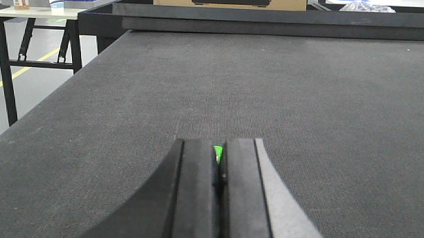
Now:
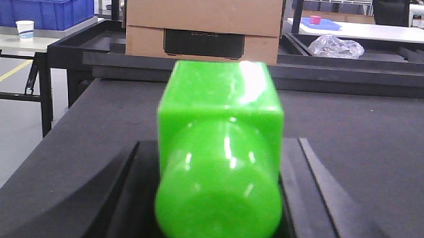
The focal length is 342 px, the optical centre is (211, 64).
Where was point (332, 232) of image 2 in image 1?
on the gripper
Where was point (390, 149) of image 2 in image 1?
out of view
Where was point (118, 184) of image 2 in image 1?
on the gripper
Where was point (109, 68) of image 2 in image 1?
[138, 18]
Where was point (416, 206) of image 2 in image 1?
out of view
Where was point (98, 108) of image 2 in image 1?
[129, 49]
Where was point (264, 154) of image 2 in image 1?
out of view
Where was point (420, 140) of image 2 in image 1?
out of view
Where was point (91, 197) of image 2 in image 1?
on the gripper
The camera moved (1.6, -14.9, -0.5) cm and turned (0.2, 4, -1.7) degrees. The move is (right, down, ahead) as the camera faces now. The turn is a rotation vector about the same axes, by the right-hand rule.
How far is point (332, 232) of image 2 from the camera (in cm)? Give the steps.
Match in image 1: it moves with the camera, so can't triangulate
Depth: about 7.2 cm
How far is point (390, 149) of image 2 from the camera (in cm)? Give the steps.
Match in image 1: out of view, so can't triangulate
Depth: about 75.9 cm
